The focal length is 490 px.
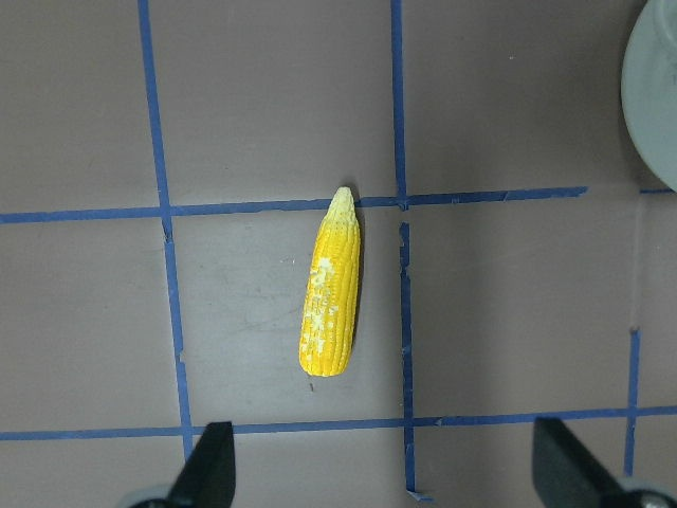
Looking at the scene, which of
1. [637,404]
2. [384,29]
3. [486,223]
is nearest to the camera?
[384,29]

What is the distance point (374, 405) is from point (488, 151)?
0.29 metres

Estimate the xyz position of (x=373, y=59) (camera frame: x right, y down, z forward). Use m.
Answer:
(0.031, -0.186, 0.466)

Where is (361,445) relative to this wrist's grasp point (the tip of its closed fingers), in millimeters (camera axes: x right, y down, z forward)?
(9, 148, 374)

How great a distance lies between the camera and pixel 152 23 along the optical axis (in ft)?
1.51

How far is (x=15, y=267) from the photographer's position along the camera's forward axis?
19.77 inches

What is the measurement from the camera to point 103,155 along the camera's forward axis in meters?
0.48

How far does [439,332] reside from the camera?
1.681 ft

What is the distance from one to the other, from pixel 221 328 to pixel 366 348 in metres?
0.15

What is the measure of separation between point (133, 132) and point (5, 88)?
12.9cm

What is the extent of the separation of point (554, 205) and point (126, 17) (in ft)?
1.48

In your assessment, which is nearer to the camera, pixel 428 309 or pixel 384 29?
pixel 384 29

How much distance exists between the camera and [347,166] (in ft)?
1.59

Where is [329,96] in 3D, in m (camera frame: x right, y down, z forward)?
(-0.011, -0.153, 0.472)

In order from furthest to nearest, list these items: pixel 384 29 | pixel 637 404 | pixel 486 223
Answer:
1. pixel 637 404
2. pixel 486 223
3. pixel 384 29

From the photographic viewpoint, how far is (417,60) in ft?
1.53

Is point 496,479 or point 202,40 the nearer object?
point 202,40

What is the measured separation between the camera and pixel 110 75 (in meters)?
0.47

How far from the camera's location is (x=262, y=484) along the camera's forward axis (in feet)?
1.78

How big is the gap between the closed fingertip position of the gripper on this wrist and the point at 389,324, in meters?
0.35

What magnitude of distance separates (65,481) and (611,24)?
73.7 cm

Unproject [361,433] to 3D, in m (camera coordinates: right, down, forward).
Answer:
(0.022, 0.192, 0.532)

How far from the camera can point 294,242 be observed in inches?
19.59

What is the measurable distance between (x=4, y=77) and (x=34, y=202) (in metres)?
0.12

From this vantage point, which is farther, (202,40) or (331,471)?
(331,471)

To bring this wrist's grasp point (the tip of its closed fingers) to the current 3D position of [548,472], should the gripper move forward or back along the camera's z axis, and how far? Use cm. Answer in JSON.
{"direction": "back", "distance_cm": 2.7}

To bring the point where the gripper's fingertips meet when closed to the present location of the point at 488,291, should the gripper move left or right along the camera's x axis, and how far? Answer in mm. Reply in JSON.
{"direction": "right", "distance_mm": 138}
